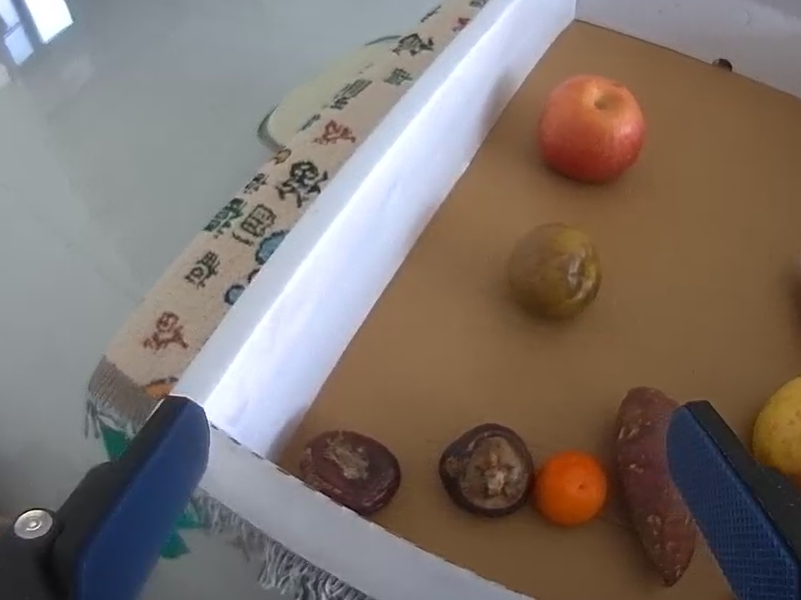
Operator: If the camera can't move and both are equally far away, which of the fruit at (x=592, y=124) or the small orange at (x=572, y=487) would need a more wide-angle setting to fill the picture?
(1) the fruit
(2) the small orange
Robot: (1)
Operator: Would the fruit at (x=592, y=124) need a longer hook than the small orange at (x=572, y=487) to pull it in to the camera?
(1) no
(2) yes
Robot: (2)
Operator: Which item needs only a narrow doorway for the arm to carry it through, the fruit at (x=592, y=124) or the small orange at (x=572, y=487)?
(1) the fruit
(2) the small orange
Robot: (2)
